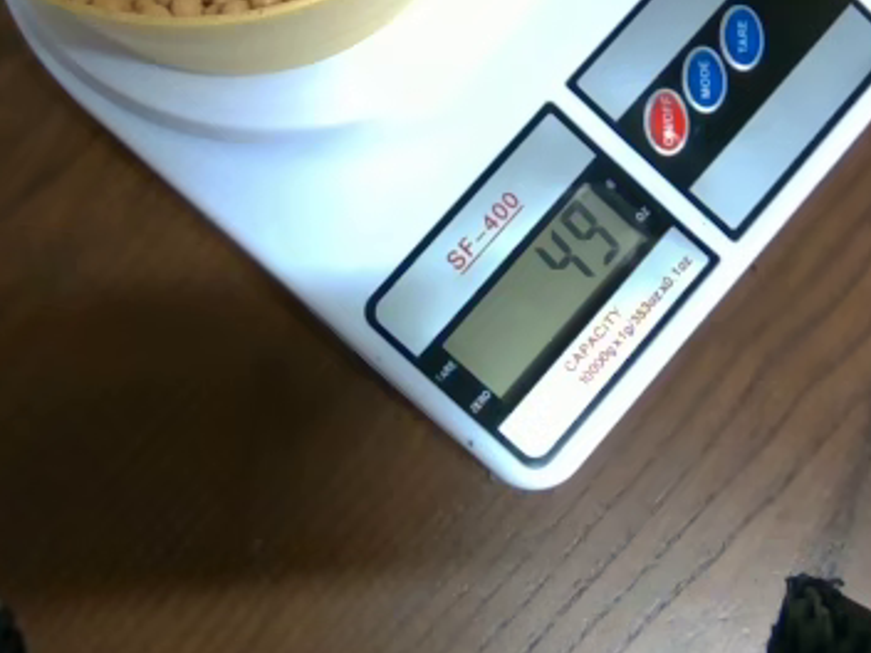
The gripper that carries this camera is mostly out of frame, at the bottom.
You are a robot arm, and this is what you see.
What tool-frame translation puts the tip on the red button seen at (666, 107), in cm? Right 6.3 cm, up 4.1 cm and forward 12.4 cm
how far forward must the claw go to be level with the white digital scale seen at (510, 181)
Report lengths in cm. 11.0 cm
Say whether the blue button seen at (743, 33) is less than 30 cm from the pincer tips. Write 1 for yes and 0 for no. 1
Along the tool's pointing axis, how far past the tip is the display, in cm? 10.4 cm
Is the display to your left, gripper-wise? Write 1 for yes and 0 for no. 0
Is the closest approach of the TCP's axis to the white digital scale within 1.5 cm? Write 1 for yes and 0 for no. 0
